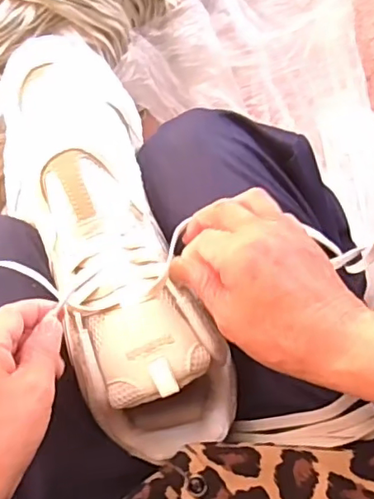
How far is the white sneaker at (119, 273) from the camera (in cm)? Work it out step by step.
Edges: (27, 41), (181, 449)
Real size across the view ≈ 31.6 cm
Size in pixels = √((181 - 27)² + (449 - 41)²) = 436 px
Focal length ≈ 560 px
Depth = focal length · real size / size in pixels = 560 · 31.6 / 436 = 40.6 cm
